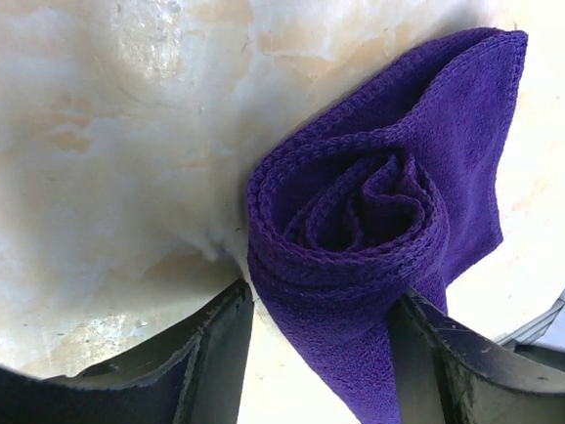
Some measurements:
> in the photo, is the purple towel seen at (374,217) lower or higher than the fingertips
Higher
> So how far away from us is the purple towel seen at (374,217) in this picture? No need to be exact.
5 inches
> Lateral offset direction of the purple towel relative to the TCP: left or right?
Right
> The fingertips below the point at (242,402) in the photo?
No
